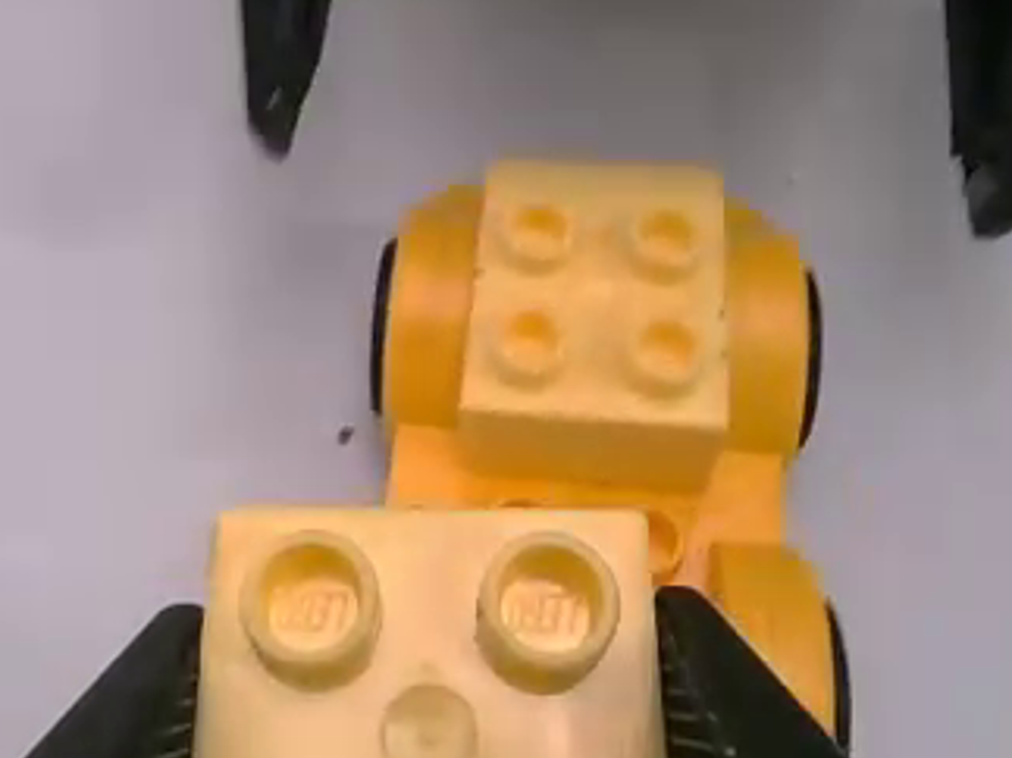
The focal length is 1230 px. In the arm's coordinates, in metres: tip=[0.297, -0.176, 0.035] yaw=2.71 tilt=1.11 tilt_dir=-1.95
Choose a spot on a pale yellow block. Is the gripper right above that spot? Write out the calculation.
Pale yellow block: at (430, 712)
Spot straight below the gripper: (431, 665)
Error right in the image ≈ 0.002 m
Error up in the image ≈ -0.007 m
Image right, in the arm's axes = (cos(yaw), sin(yaw)) = (cos(2.71), sin(2.71)) = (-0.908, 0.418)
Image up, in the arm's axes = (-sin(yaw), cos(yaw)) = (-0.418, -0.908)
Move = error right × image right + error up × image up = 0.002 × (-0.908, 0.418) + (-0.007) × (-0.418, -0.908) = (0.001, 0.007) m
Goal = tip + move = (0.297, -0.176) + (0.001, 0.007) = (0.298, -0.169) m
Length of the move = √(0.001² + 0.007²) = 0.007 m
Lined up (within 0.02 m)? 0.007 < 0.02, so yes
